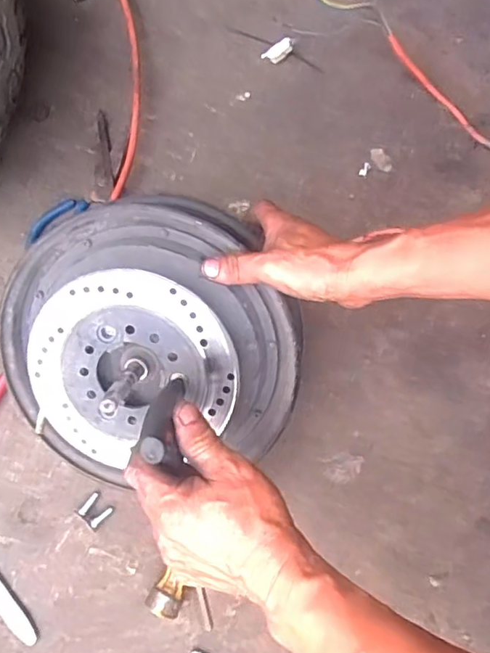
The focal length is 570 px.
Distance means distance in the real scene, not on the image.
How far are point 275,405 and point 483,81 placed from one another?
484 mm

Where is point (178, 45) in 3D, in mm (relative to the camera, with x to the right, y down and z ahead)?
(-85, -364, 717)

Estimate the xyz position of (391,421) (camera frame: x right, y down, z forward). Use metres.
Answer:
(0.152, 0.098, 0.599)

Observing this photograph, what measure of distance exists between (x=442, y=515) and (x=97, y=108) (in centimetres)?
60.7

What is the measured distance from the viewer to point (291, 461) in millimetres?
592

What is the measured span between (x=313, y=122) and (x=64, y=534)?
544 mm

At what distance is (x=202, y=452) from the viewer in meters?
0.37

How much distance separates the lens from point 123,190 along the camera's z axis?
0.68m

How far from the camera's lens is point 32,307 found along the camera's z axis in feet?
1.67

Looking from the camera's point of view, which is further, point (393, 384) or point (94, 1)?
point (94, 1)

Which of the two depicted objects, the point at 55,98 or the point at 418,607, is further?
the point at 55,98

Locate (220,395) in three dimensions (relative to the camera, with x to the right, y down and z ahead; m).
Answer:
(-0.020, 0.055, 0.460)

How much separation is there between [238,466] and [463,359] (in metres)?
0.35

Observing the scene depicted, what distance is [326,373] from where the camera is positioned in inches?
23.92

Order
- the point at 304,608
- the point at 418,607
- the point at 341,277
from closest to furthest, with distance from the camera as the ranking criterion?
the point at 304,608 < the point at 341,277 < the point at 418,607

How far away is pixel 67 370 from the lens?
47.2 cm

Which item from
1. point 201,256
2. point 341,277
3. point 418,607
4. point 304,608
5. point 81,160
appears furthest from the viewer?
point 81,160

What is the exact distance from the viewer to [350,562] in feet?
1.85

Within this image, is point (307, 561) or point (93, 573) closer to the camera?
point (307, 561)

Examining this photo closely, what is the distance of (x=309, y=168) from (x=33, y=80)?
37.3cm

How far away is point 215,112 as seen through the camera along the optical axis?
2.276 feet

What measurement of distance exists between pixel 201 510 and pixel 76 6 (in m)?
0.69

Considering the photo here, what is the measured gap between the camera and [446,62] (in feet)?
2.26
